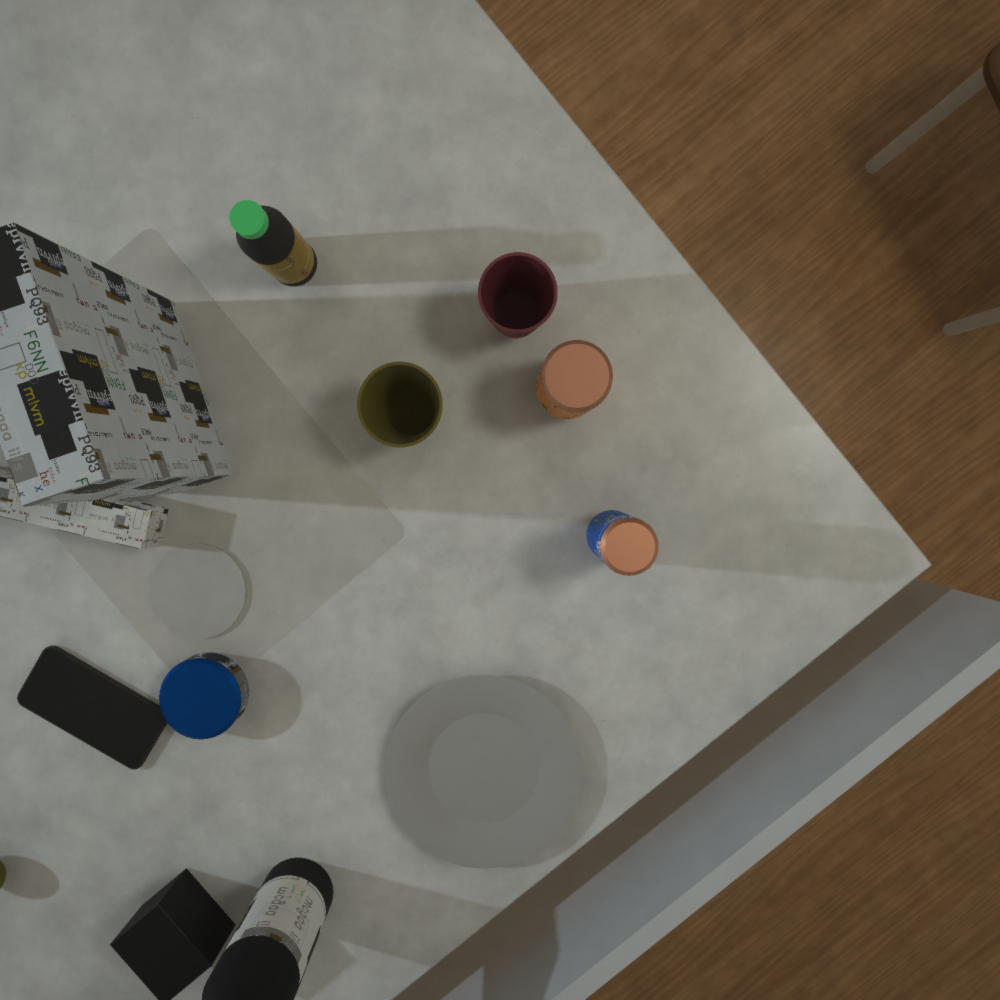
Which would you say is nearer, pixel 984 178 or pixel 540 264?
pixel 540 264

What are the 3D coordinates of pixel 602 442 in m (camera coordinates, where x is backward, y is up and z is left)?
(-0.886, 0.061, -0.108)

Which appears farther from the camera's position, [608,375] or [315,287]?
[315,287]

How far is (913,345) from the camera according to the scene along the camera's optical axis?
177.9 centimetres

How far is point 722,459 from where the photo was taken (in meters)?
0.886

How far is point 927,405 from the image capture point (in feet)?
5.855

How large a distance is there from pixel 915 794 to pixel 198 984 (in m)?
1.532

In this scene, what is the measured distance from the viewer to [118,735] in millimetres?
892

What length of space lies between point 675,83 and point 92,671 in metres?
1.584

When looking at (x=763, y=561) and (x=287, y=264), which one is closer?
(x=287, y=264)

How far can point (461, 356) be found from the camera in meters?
0.882

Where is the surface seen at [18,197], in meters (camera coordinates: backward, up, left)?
(-0.877, 0.316, 0.503)

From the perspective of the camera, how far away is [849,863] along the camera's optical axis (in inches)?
71.89

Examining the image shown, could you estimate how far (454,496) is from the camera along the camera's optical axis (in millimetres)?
888

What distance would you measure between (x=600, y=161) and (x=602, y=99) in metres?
1.018

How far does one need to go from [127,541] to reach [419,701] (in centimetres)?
33.9

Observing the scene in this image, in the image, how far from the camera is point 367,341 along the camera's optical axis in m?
0.882

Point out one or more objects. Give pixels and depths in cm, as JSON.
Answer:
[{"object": "phone", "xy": [92, 707], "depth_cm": 89.1}, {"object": "cup", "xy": [517, 293], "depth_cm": 87.5}]
